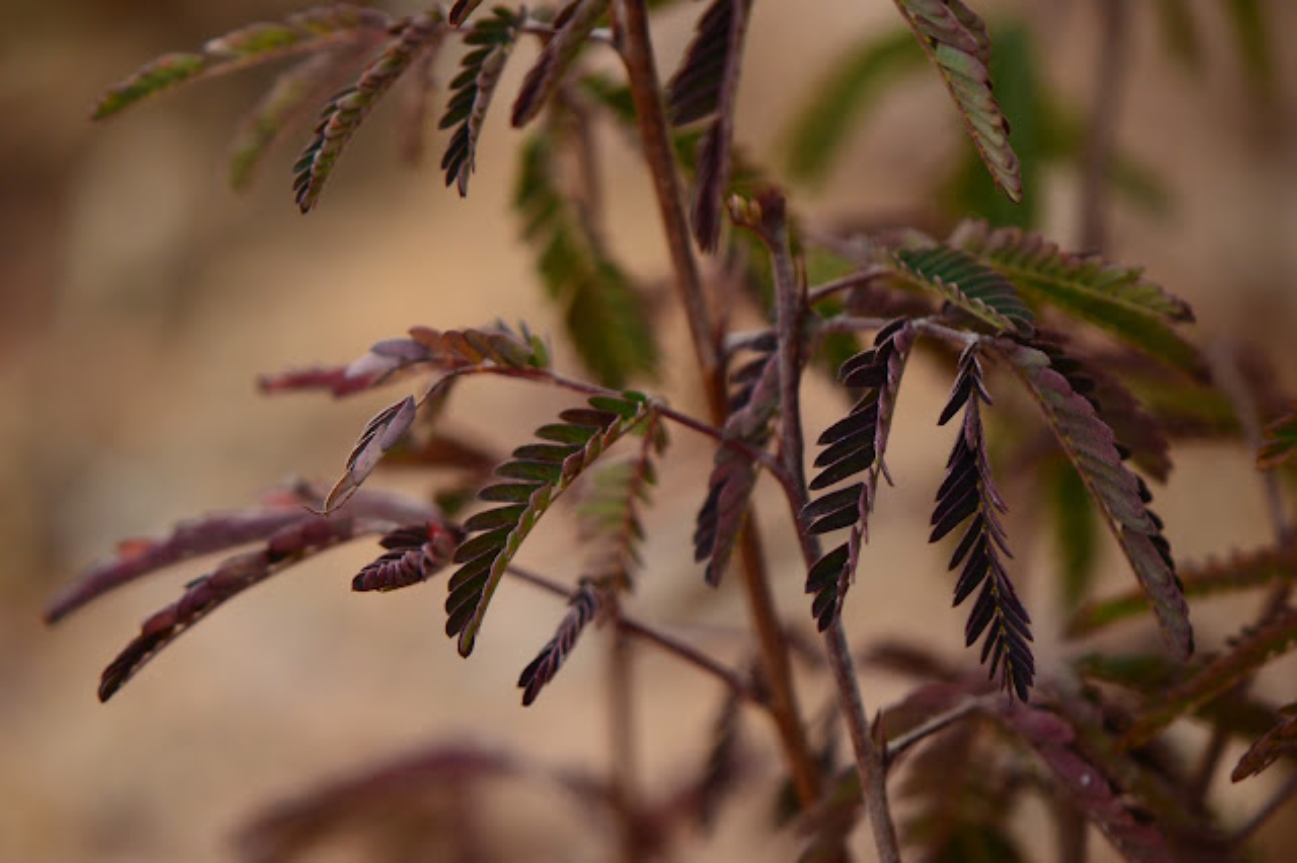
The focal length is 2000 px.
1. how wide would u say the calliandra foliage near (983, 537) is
8 mm
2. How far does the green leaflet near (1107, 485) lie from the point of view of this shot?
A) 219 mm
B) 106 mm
A
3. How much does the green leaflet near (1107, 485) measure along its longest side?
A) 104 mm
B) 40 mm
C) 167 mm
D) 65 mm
B
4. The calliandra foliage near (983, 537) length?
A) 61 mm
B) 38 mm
B
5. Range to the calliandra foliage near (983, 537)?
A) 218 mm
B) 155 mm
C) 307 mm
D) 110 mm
A
